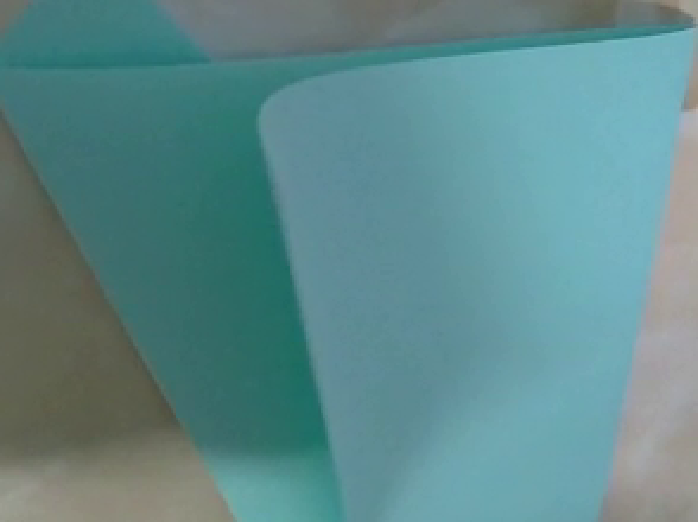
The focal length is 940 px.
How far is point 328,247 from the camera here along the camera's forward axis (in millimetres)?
102

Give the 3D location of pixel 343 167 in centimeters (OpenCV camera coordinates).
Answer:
(-0.1, -1.0, 9.8)

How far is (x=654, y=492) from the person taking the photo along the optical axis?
15.5 centimetres

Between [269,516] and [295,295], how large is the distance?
0.033 meters

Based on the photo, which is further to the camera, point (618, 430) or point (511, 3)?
point (618, 430)

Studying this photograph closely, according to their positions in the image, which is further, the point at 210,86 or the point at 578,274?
the point at 578,274

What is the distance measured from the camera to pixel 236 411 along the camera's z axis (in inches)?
4.25

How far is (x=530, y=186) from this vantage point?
110mm

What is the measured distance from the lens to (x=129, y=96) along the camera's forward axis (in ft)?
0.281

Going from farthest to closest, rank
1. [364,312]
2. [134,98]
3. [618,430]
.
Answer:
[618,430]
[364,312]
[134,98]

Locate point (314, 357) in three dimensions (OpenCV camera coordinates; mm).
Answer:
(-4, 11, 108)

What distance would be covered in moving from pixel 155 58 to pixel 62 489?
50 millimetres

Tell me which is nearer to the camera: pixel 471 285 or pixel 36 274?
pixel 36 274

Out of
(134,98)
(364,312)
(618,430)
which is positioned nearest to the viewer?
(134,98)

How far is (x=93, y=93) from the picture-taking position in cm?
8.4

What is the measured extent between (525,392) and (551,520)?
0.096 ft

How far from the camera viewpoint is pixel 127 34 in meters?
0.084

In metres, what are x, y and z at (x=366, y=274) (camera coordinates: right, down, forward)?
(0.002, 0.001, 0.105)

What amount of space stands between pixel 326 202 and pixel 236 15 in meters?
0.022

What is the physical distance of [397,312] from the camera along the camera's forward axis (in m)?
0.110

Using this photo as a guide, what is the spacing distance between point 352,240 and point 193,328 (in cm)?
2.0

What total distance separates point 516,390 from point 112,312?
0.186 ft

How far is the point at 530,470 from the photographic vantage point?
0.135 meters
